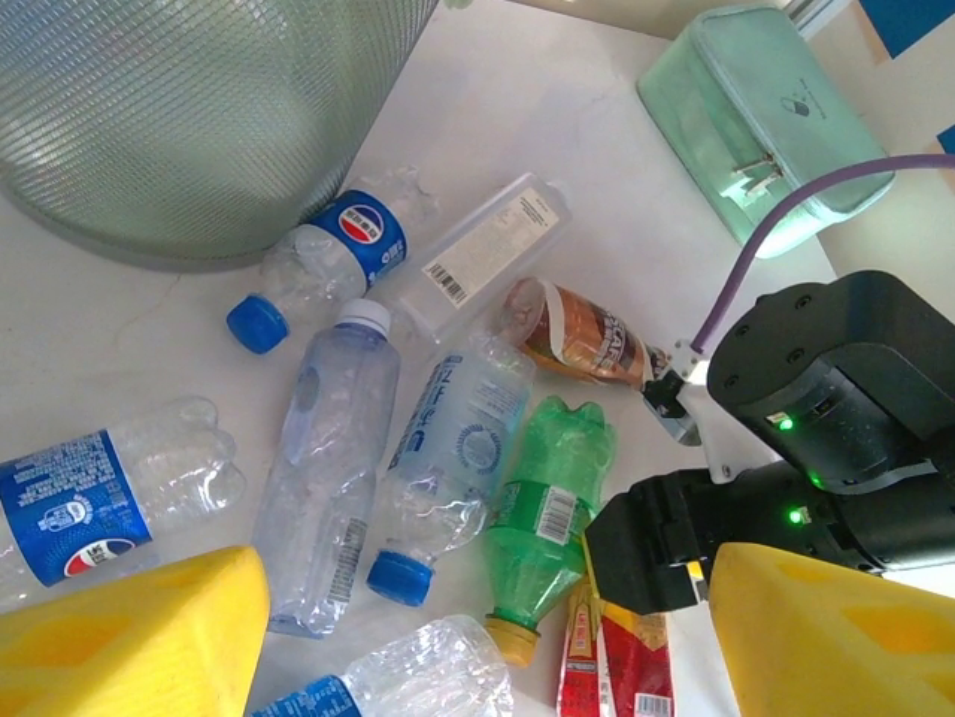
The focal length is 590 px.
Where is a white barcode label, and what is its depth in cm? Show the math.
Location: (555, 522)
Edge pixels: (551, 540), (564, 491)
Span in the image = √((564 − 551)² + (540 − 491)²) = 51 px
Physical span ≈ 2.9 cm
Distance = focal length × physical span ÷ span in the image = 590 × 2.9 ÷ 51 = 33.5 cm
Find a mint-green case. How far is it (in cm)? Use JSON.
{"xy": [740, 97], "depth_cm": 56.1}
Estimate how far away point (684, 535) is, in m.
0.269
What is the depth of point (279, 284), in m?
0.330
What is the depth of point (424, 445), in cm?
32.2
